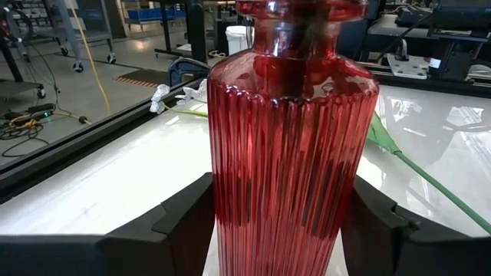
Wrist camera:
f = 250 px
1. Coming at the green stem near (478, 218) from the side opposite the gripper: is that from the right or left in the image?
right
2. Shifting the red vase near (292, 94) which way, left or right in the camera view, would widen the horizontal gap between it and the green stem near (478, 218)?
left
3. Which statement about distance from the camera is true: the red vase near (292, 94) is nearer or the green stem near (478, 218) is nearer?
the red vase is nearer
